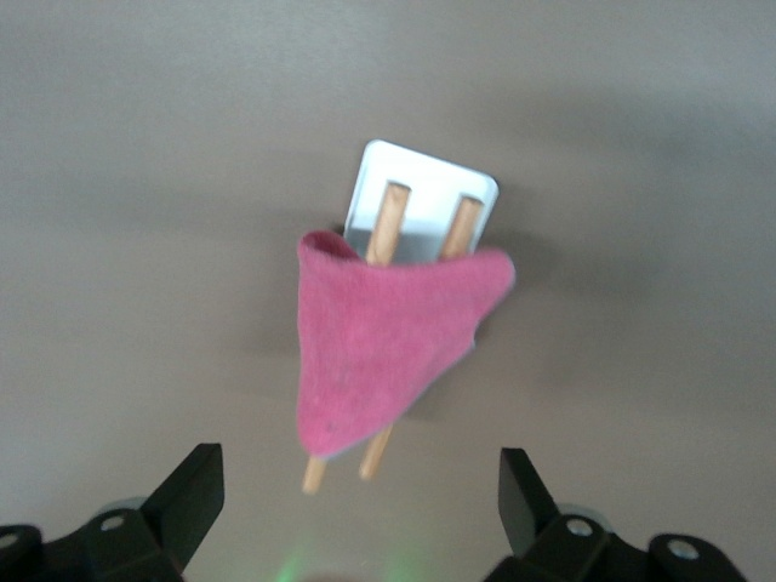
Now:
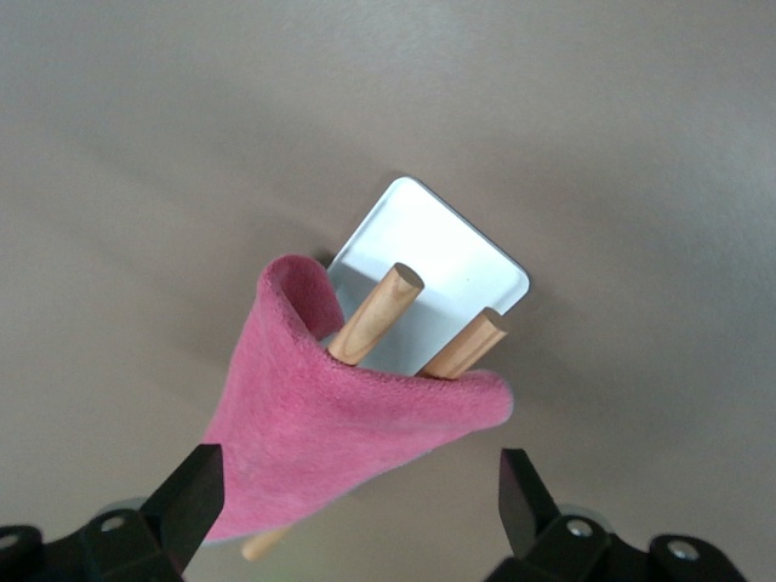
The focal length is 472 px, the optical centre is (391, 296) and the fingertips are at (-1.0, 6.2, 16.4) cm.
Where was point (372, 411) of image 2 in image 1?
[411, 293]
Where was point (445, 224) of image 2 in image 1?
[417, 164]
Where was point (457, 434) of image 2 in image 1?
[483, 307]
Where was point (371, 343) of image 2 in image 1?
[392, 242]
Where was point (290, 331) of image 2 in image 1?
[334, 263]
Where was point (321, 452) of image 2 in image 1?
[388, 343]
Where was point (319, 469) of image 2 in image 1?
[392, 360]
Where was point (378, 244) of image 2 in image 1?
[374, 200]
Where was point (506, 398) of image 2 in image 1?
[506, 263]
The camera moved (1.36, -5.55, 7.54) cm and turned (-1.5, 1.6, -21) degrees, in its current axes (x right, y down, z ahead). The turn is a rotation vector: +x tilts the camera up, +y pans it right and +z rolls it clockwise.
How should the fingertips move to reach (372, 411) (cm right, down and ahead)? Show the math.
Match in image 1: (411, 293)
Lens distortion: small
With the camera's turn undone = (411, 293) rotated by (1.5, -1.6, 21) degrees = (400, 286)
Shift in y = 286 - 411 = -125 px
Pixels from centre = 286 - 296 = -10 px
Depth = (focal length * move down - pixels from centre * move ahead) / shift = (472 * (-5.55) - (-10) * 7.54) / (-125) = (-2619.6 - (-75.4)) / (-125) = -2544.2 / (-125) = 20.4 cm
Right of the camera = (x - centre x) * depth / focal length = (372 - 391) * 20.4 / 472 = -0.8 cm
Down from the camera = (y - centre y) * depth / focal length = (411 - 296) * 20.4 / 472 = 5.0 cm
Offset = (right, down, depth) - fingertips = (-0.8, 5.0, 20.4) - (-1.0, 6.2, 16.4) = (0.2, -1.2, 4.0) cm
Between the fingers? no
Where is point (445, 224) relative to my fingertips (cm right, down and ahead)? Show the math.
Match in image 1: (417, 164)
Lens distortion: small
With the camera's turn undone = (417, 164) rotated by (1.5, -1.6, 21) degrees = (452, 167)
Shift in y = 167 - 224 = -57 px
Pixels from centre = 167 - 296 = -129 px
Depth = (focal length * move down - pixels from centre * move ahead) / shift = (472 * (-5.55) - (-129) * 7.54) / (-57) = (-2619.6 - (-972.66)) / (-57) = -1646.94 / (-57) = 28.9 cm
Right of the camera = (x - centre x) * depth / focal length = (445 - 391) * 28.9 / 472 = 3.3 cm
Down from the camera = (y - centre y) * depth / focal length = (224 - 296) * 28.9 / 472 = -4.4 cm
Offset = (right, down, depth) - fingertips = (3.3, -4.4, 28.9) - (-1.0, 6.2, 16.4) = (4.3, -10.6, 12.5) cm
Between the fingers? no
